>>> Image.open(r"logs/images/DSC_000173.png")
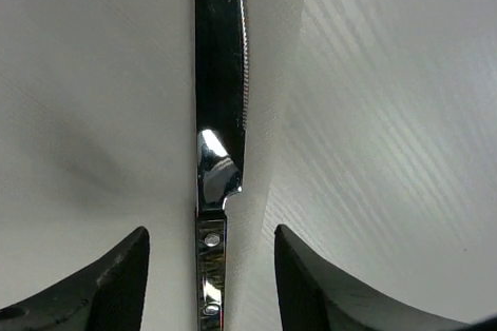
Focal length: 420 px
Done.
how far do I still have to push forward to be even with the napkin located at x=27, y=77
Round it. 2 cm
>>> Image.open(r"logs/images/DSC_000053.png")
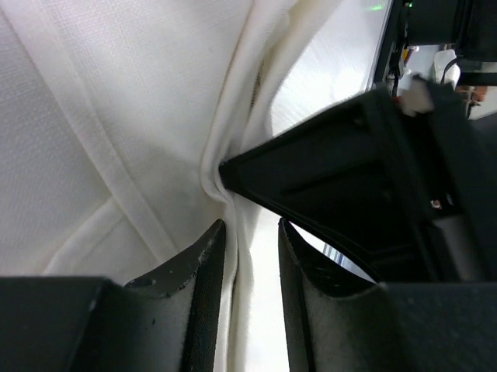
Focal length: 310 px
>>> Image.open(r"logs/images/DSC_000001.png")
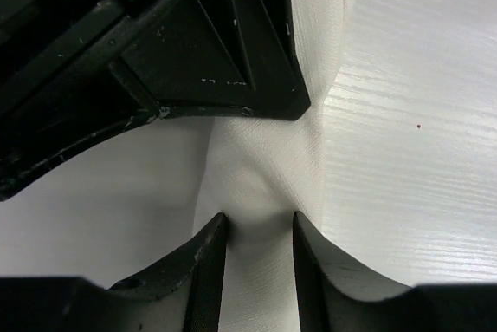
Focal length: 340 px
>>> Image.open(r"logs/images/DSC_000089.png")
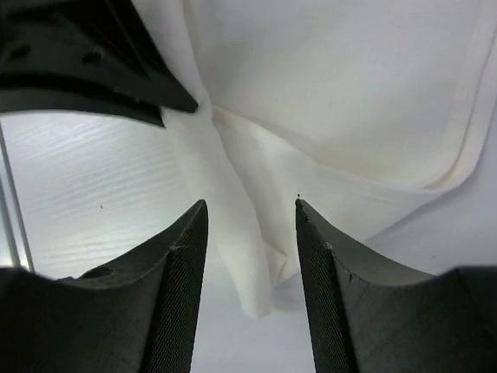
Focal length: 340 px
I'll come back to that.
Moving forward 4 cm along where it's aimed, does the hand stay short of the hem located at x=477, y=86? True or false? True
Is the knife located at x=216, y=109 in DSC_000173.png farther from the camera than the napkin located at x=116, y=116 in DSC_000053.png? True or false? True
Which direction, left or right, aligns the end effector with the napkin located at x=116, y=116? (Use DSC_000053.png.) Left
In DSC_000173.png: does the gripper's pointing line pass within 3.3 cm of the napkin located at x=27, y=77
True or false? False
